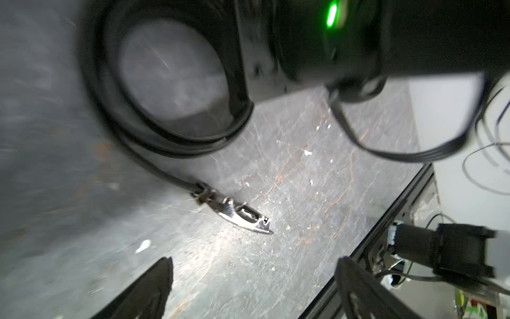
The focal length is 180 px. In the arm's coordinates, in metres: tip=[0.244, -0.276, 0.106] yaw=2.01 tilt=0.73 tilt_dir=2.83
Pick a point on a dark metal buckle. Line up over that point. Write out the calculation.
Dark metal buckle: at (252, 222)
Going straight down, the gripper lands at: (202, 218)
Offset right in the picture ≈ 0.047 m
Offset up in the picture ≈ -0.006 m
Picture right, in the arm's axes = (cos(yaw), sin(yaw)) = (cos(2.01), sin(2.01)) = (-0.425, 0.905)
Picture up, in the arm's axes = (-sin(yaw), cos(yaw)) = (-0.905, -0.425)
Move = offset right * picture right + offset up * picture up = 0.047 * (-0.425, 0.905) + (-0.006) * (-0.905, -0.425) = (-0.015, 0.045) m
Goal = tip + move = (0.244, -0.276) + (-0.015, 0.045) = (0.229, -0.231) m
Length of the move = sqrt((-0.015)^2 + 0.045^2) = 0.047 m
Lined up already (within 0.02 m)? 0.047 >= 0.02, so no
